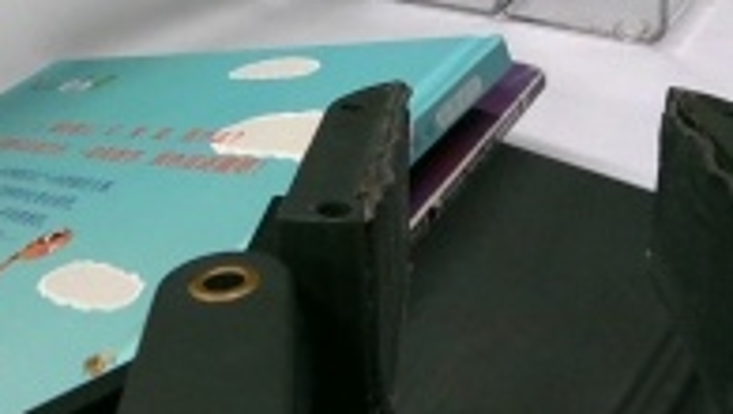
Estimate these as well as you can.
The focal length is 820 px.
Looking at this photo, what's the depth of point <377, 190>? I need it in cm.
8.2 cm

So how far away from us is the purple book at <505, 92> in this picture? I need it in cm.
23.9 cm

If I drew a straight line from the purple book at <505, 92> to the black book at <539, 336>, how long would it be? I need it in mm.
86 mm

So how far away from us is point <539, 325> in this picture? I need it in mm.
182 mm

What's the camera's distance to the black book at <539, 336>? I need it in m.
0.181 m

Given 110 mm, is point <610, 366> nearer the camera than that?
nope

